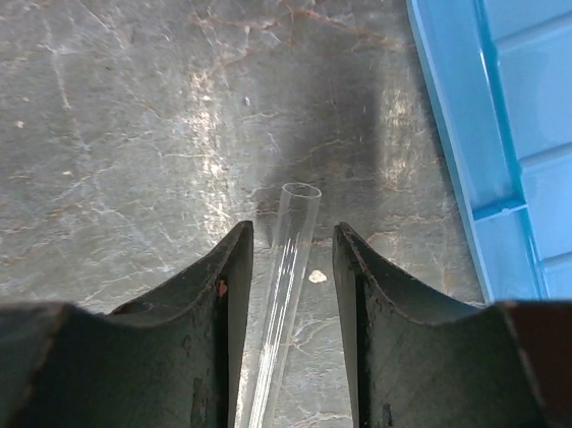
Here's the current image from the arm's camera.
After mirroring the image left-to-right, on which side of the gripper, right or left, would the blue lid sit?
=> Left
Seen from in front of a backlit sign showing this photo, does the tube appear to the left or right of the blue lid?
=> Left
